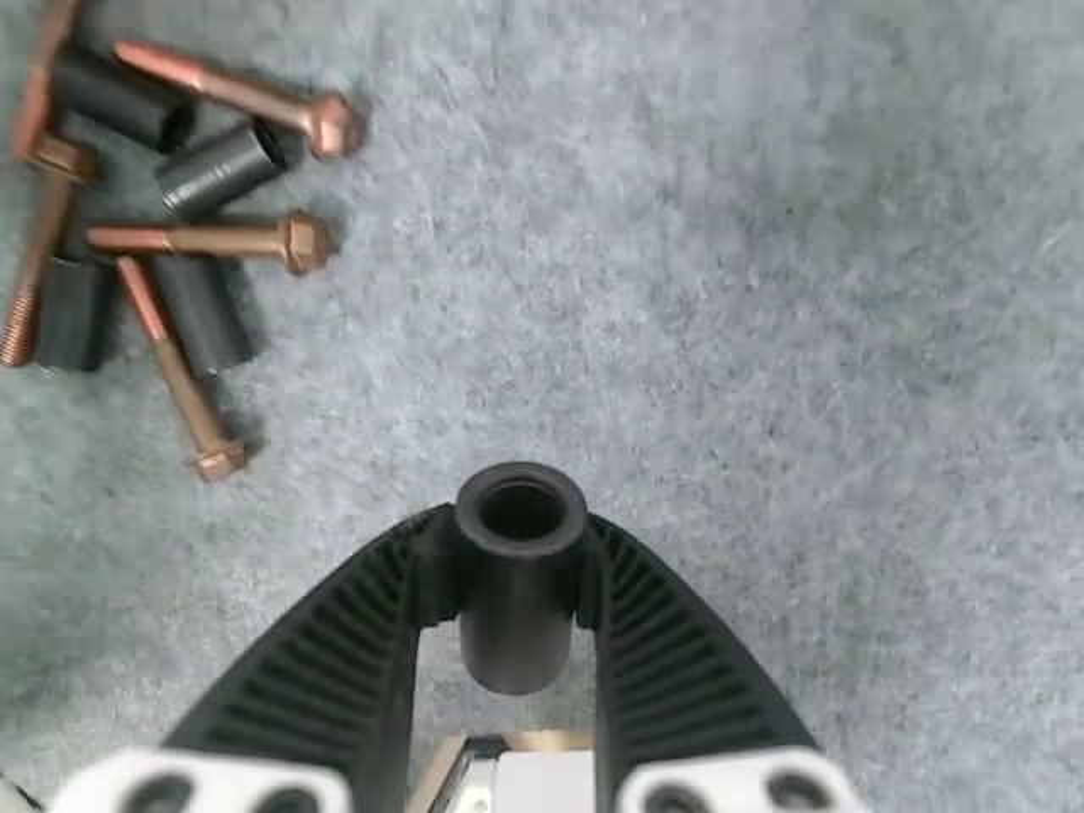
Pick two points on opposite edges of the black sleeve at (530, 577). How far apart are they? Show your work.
True span ≈ 1.8 cm
Edges: (466, 580), (583, 576)
Apparent span = √((583 − 466)² + (580 − 576)²) = 117 px
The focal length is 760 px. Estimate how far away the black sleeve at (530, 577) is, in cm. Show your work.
Depth = focal length × true span ÷ apparent span = 760 × 1.8 ÷ 117 = 11.7 cm
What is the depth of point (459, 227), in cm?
24.1
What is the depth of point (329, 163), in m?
0.238
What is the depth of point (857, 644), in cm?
26.4
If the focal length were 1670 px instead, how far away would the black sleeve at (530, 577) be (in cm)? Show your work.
Depth = focal length × true span ÷ apparent span = 1670 × 1.8 ÷ 117 = 25.7 cm
